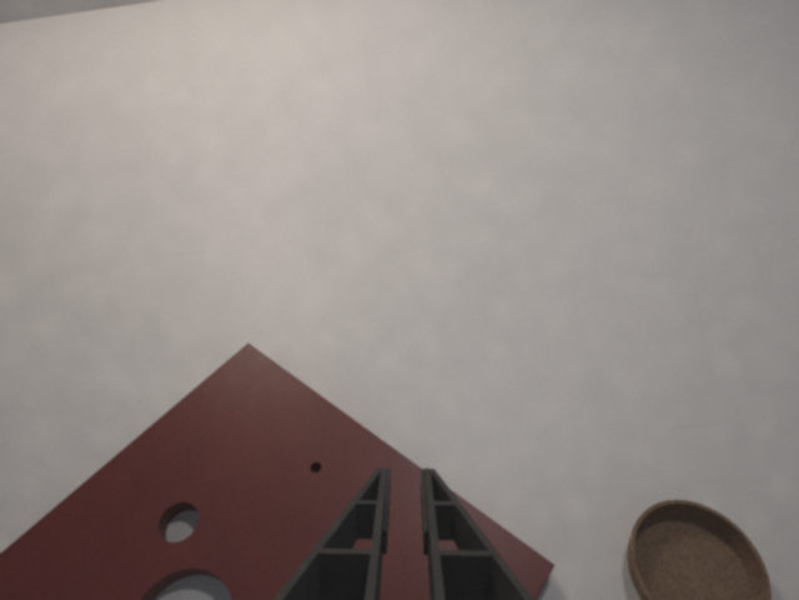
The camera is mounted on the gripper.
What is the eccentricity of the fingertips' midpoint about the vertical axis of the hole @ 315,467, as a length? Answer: 51 mm
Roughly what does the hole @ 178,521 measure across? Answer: 16 mm
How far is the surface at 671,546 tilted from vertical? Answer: 90°
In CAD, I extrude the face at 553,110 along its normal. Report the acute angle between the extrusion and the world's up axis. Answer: 0°
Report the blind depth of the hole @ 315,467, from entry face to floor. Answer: 5 mm
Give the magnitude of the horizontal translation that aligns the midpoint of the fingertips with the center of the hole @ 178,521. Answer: 93 mm
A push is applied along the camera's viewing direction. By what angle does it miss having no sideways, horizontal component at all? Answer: 41°
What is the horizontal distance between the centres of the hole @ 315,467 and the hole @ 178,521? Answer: 58 mm
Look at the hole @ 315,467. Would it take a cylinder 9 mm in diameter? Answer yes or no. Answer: no
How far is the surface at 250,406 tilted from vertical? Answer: 90°
